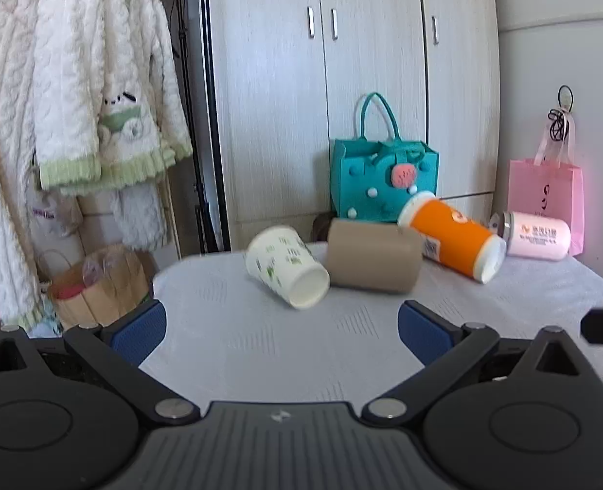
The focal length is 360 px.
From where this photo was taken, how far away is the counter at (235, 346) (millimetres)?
About 337 millimetres.

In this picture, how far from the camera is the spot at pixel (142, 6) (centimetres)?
About 71.5 centimetres.

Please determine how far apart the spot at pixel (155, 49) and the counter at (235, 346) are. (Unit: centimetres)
About 82.2 centimetres.

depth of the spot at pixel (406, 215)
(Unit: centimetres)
About 47.7 centimetres.

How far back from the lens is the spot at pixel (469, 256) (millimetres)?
About 413 millimetres.

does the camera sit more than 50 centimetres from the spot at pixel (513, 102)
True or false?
True.

